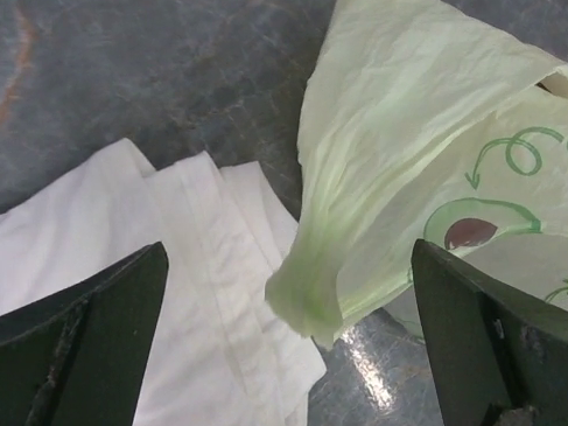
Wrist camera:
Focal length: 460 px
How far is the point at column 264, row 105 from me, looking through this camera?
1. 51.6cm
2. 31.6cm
2. 31.6cm
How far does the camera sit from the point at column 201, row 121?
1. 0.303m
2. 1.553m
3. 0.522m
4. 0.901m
1. 0.303m
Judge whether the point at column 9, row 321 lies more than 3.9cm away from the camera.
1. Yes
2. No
1. Yes
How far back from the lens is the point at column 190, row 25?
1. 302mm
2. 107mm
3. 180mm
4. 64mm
1. 302mm
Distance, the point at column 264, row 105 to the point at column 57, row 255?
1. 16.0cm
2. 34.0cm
1. 16.0cm
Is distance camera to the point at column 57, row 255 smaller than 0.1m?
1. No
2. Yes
1. No
